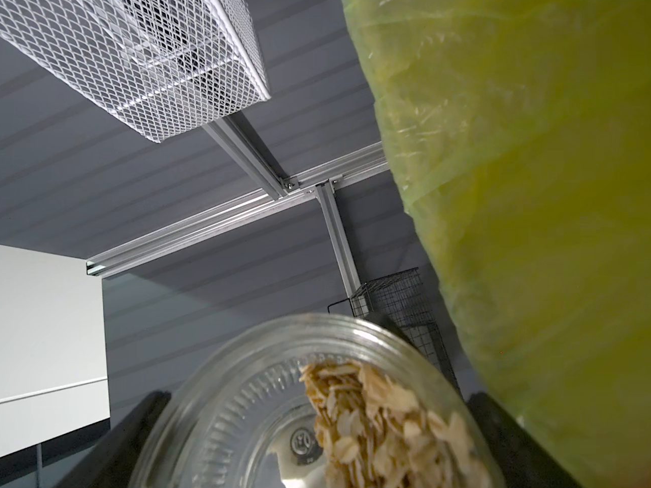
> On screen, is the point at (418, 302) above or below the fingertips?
Above.
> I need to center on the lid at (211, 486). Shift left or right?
Left.
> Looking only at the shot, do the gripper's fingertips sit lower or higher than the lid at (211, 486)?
Higher.
